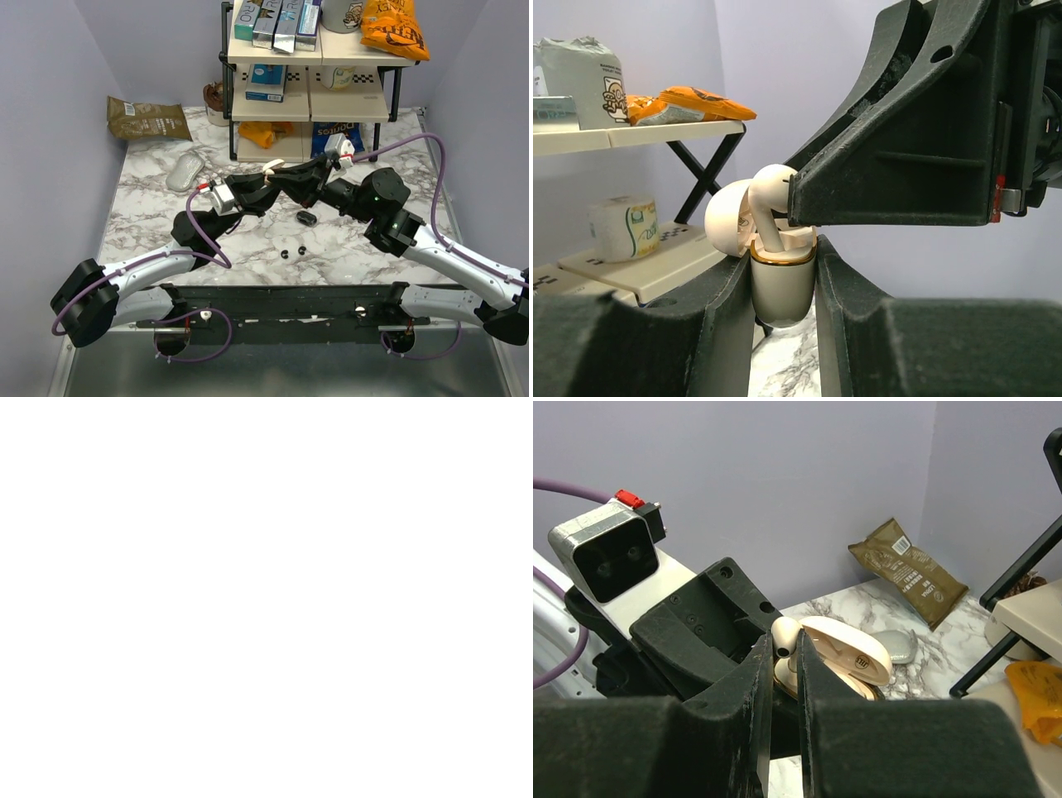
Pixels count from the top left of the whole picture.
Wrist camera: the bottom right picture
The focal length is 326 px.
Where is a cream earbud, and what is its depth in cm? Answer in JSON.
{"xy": [783, 636], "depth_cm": 14.1}
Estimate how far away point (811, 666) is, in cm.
10.4
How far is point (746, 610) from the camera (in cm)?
18.9
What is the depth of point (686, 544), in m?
0.670
